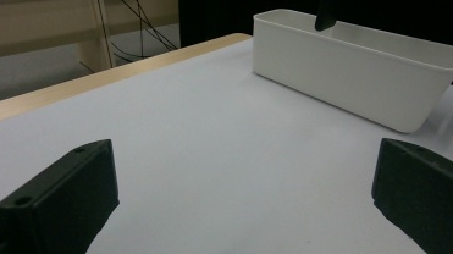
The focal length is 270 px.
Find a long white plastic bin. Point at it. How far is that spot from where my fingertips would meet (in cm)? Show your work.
Where the fingertips would meet: pixel (247, 143), depth: about 11.2 cm
Long white plastic bin: pixel (382, 73), depth: about 31.7 cm
Ahead = object depth - fingertip depth = 31.7 - 11.2 = 20.5 cm
Right of the fingertips: about 18.3 cm
Down from the fingertips: about -7.2 cm
Total distance = sqrt(ahead^2 + right^2 + down^2) = sqrt(20.5^2 + 18.3^2 + (-7.2)^2) = 28.4 cm
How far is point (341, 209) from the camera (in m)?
0.239
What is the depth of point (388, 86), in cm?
32.0
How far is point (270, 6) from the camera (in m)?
1.186
